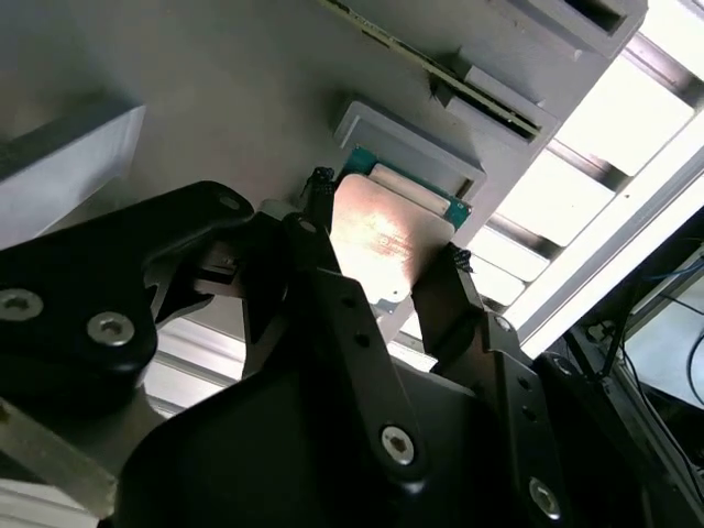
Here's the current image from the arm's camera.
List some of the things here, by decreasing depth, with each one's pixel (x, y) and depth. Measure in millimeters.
- gray metal block: [243, 97]; 160 mm
- gray metal block: [47, 172]; 121 mm

